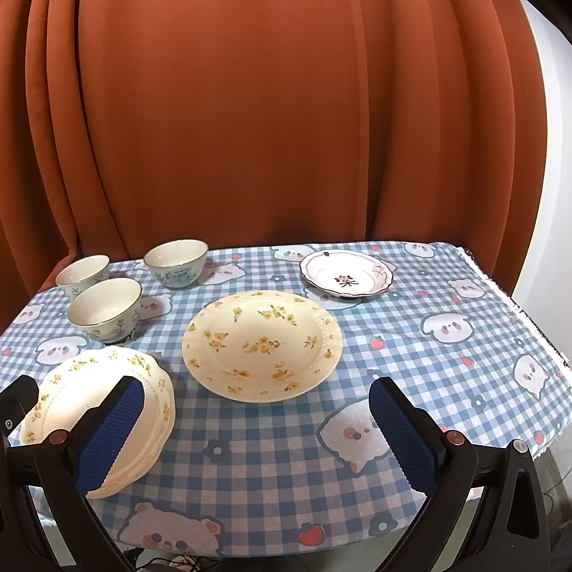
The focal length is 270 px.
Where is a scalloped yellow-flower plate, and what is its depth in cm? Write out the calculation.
Pixel: (258, 346)
Opposite edges: (182, 346), (342, 346)
Size in pixels = 342 − 182 = 160 px
Actual size ≈ 20.3 cm
Distance = focal length × actual size ÷ size in pixels = 270 × 20.3 ÷ 160 = 34.3 cm
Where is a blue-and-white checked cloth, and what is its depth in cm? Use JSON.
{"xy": [243, 479], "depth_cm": 22.6}
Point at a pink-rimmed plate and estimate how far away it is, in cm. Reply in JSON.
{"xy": [341, 273], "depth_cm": 52.7}
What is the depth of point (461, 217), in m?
0.597
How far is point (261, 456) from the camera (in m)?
0.248
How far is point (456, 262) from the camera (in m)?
0.576
